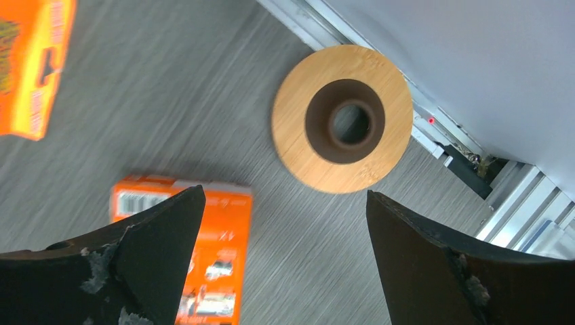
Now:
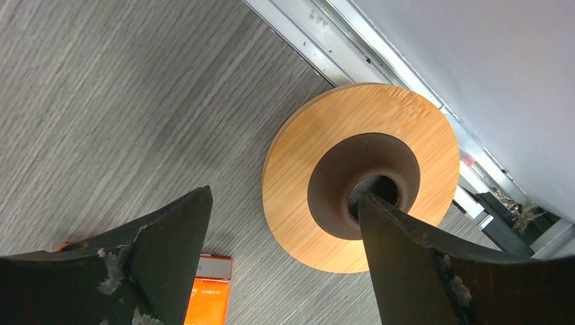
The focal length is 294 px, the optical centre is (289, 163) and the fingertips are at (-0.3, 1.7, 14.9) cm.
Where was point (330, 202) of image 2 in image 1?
[321, 130]
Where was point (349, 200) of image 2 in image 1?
[335, 126]
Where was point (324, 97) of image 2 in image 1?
[310, 54]
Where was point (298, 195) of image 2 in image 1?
[298, 125]
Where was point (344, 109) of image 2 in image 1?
[324, 63]
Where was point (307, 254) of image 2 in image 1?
[309, 175]
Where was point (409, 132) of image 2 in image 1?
[372, 78]
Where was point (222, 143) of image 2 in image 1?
[241, 94]
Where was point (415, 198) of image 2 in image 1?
[384, 129]
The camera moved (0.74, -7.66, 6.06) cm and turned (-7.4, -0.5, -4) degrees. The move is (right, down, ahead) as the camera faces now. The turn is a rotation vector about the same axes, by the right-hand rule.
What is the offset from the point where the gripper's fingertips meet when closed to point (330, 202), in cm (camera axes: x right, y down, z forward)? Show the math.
In image 1: (321, 130)
Lens distortion: small
Corrected for the turn = (321, 130) rotated by (7.4, 0.5, 4) degrees = (328, 93)
Shift in y = 93 - 202 = -109 px
Pixels from centre = 93 - 163 = -70 px
Depth = (focal length * move down - pixels from centre * move ahead) / shift = (294 * (-7.66) - (-70) * 6.06) / (-109) = (-2252.04 - (-424.2)) / (-109) = -1827.84 / (-109) = 16.8 cm
Right of the camera = (x - centre x) * depth / focal length = (330 - 289) * 16.8 / 294 = 2.3 cm
Down from the camera = (y - centre y) * depth / focal length = (202 - 163) * 16.8 / 294 = 2.2 cm
From the fingertips = (right, down, depth) - fingertips = (2.3, 2.2, 16.8) - (-0.3, 1.7, 14.9) = (2.6, 0.5, 1.9) cm
Between the fingers? maybe
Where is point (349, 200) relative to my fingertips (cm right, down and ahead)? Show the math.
In image 1: (335, 126)
Lens distortion: small
Corrected for the turn = (335, 126) rotated by (7.4, 0.5, 4) degrees = (343, 90)
Shift in y = 90 - 200 = -110 px
Pixels from centre = 90 - 163 = -73 px
Depth = (focal length * move down - pixels from centre * move ahead) / shift = (294 * (-7.66) - (-73) * 6.06) / (-110) = (-2252.04 - (-442.38)) / (-110) = -1809.66 / (-110) = 16.5 cm
Right of the camera = (x - centre x) * depth / focal length = (349 - 289) * 16.5 / 294 = 3.4 cm
Down from the camera = (y - centre y) * depth / focal length = (200 - 163) * 16.5 / 294 = 2.1 cm
From the fingertips = (right, down, depth) - fingertips = (3.4, 2.1, 16.5) - (-0.3, 1.7, 14.9) = (3.7, 0.4, 1.6) cm
Between the fingers? maybe
